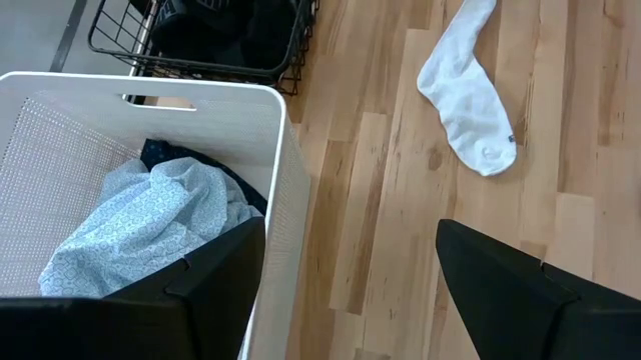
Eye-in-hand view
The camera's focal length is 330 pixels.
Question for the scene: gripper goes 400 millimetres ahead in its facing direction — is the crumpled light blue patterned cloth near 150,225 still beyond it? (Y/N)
N
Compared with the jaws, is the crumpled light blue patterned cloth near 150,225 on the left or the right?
left
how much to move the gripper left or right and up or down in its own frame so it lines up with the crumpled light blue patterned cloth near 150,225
160 millimetres left, 76 millimetres down
